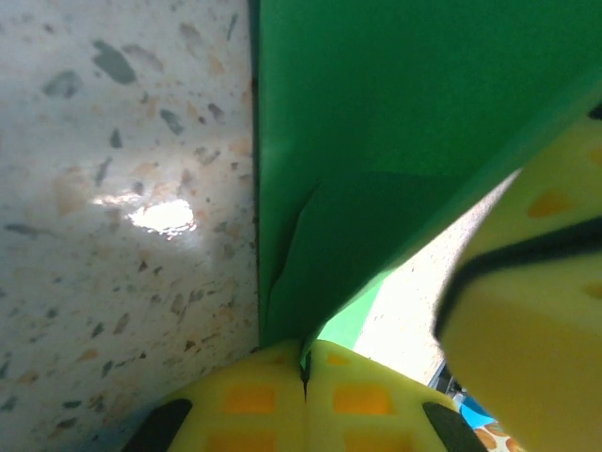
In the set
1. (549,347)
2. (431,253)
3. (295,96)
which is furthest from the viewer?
(431,253)

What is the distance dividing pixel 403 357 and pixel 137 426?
0.17 meters

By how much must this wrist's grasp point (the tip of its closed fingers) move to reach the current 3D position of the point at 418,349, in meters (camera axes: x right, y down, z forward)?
(0.070, 0.041, 0.129)

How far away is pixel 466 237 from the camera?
220mm

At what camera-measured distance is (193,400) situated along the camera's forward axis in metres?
0.06

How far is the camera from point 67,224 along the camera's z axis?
0.04 m

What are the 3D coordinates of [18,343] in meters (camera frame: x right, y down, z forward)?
(-0.033, 0.014, 0.042)

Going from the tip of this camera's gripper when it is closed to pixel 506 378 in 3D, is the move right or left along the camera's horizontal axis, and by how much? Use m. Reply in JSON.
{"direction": "right", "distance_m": 0.021}

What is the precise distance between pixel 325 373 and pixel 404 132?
0.05 m

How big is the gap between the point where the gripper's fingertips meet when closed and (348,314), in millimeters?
25

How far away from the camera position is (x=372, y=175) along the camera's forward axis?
2.62 inches

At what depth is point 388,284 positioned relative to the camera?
13.9cm

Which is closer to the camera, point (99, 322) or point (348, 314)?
point (99, 322)

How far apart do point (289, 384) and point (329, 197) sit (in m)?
0.04

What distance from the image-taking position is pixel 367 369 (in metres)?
0.07

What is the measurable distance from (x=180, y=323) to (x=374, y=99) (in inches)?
1.96

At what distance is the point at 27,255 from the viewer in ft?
0.13

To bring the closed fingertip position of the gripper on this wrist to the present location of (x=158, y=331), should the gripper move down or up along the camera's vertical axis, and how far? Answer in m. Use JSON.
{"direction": "up", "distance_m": 0.017}

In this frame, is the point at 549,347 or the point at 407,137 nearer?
the point at 549,347

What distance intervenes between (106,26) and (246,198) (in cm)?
3.2

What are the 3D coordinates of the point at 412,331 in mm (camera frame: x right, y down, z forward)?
(60, 57, 196)

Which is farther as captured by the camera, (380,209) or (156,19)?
(380,209)

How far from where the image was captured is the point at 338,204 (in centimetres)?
7.0

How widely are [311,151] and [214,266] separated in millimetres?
27

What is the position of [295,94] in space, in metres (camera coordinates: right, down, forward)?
(-0.001, -0.021, 0.060)

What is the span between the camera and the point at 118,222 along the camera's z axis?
47mm

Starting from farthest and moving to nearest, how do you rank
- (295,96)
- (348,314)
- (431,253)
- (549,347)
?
(431,253) → (348,314) → (295,96) → (549,347)
